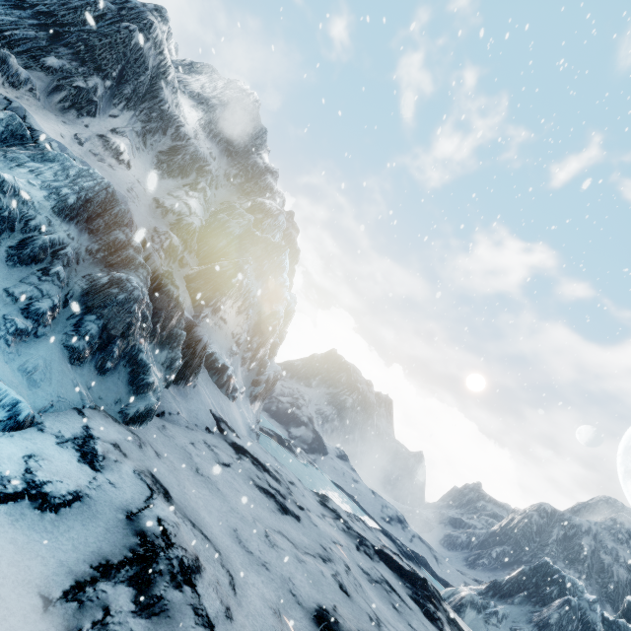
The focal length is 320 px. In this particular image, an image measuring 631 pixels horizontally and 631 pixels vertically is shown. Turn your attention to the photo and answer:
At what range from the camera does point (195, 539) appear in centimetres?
645

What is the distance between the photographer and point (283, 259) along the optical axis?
98.8 ft

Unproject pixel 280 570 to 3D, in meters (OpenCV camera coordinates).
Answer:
(-0.92, 6.73, 8.33)

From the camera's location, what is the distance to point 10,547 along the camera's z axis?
3.98 meters

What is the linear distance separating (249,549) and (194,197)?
25.6 m

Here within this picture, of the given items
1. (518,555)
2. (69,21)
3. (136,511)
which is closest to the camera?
(136,511)

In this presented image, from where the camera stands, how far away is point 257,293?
28.2m

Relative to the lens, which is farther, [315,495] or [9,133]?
[315,495]

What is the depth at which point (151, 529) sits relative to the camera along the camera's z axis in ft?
18.7

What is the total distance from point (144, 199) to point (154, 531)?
2154cm

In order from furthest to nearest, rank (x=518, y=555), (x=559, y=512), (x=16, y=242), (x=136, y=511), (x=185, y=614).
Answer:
(x=559, y=512)
(x=518, y=555)
(x=16, y=242)
(x=136, y=511)
(x=185, y=614)

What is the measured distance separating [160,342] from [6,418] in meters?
7.46

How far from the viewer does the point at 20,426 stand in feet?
18.4

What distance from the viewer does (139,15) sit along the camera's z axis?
2234 centimetres

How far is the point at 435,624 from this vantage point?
551 inches

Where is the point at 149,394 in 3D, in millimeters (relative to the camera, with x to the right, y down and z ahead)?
(-5319, 2541, 10102)

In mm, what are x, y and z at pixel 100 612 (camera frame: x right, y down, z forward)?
(-2721, 3754, 3984)

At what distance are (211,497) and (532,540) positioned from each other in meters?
74.3

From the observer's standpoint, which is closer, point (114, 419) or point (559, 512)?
point (114, 419)

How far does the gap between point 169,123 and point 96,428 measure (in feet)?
89.8

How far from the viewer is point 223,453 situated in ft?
43.6

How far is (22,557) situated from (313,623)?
21.2 ft
